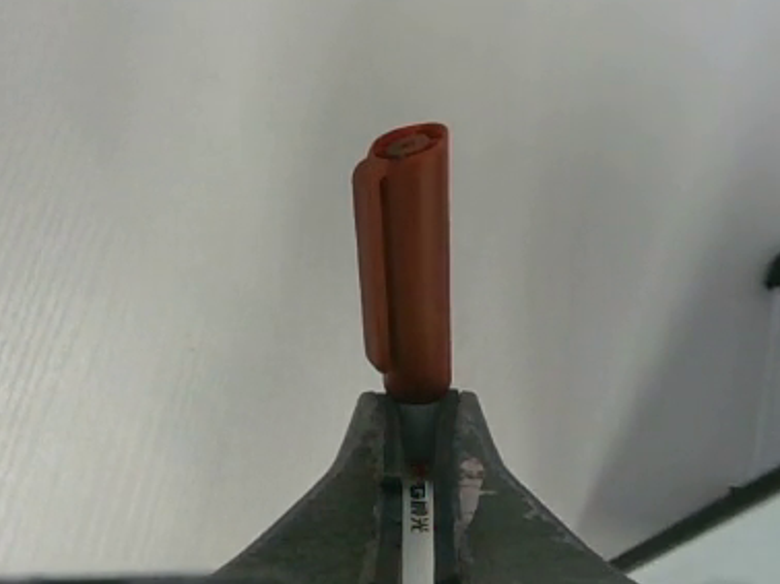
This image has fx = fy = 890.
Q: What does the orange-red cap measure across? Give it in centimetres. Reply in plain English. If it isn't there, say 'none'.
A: roughly 1.2 centimetres
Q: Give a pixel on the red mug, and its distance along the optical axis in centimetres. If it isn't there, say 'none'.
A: none
